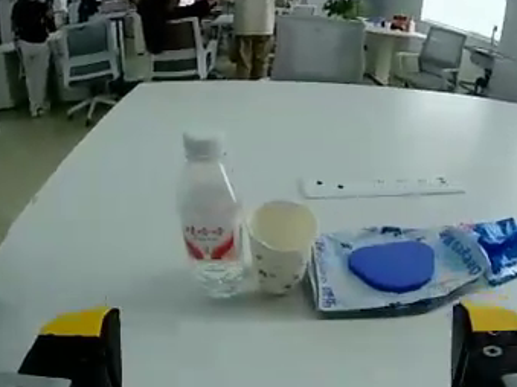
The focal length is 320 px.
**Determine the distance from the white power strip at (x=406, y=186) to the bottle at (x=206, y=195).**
Roughly 369mm.

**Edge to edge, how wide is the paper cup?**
Somewhere near 54mm.

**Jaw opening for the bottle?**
About 48mm, judging by the image.

